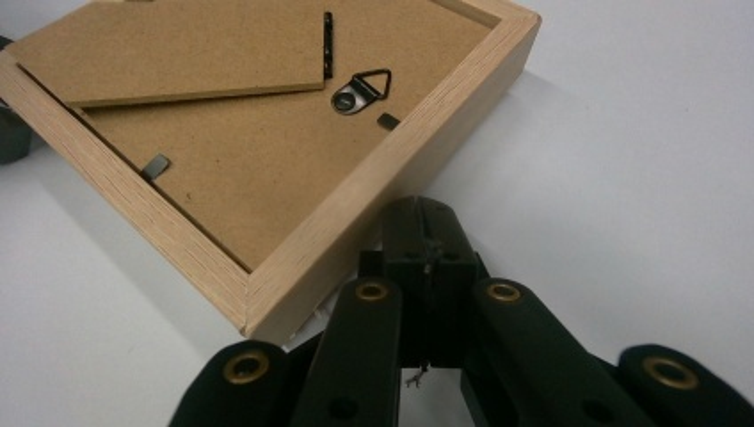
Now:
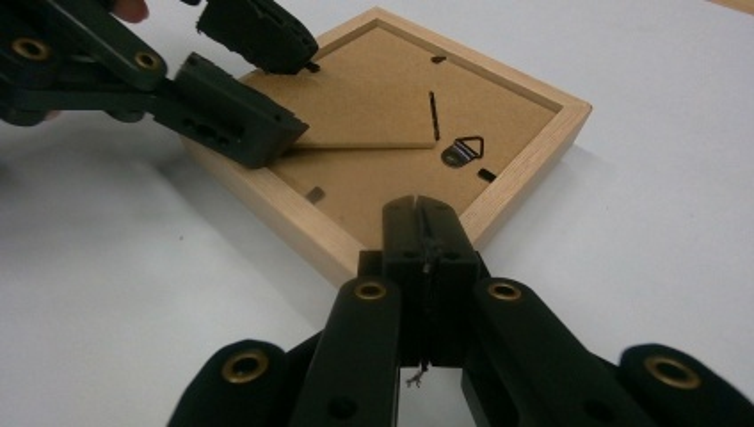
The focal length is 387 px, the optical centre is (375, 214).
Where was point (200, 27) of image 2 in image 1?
moved
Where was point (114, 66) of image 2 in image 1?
moved
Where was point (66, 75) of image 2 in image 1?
moved
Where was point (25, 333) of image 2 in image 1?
out of view
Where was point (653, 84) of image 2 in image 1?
out of view
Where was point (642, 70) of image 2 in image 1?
out of view
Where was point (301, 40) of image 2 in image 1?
moved
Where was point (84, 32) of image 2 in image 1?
moved
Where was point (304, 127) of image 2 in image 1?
moved
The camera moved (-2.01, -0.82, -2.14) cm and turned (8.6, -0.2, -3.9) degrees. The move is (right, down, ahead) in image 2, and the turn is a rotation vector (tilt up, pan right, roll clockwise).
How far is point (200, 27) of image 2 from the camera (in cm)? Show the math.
In image 1: it moved, so can't triangulate
Depth ≈ 14.6 cm
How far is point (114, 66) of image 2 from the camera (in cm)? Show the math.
In image 1: it moved, so can't triangulate
Depth ≈ 9.3 cm
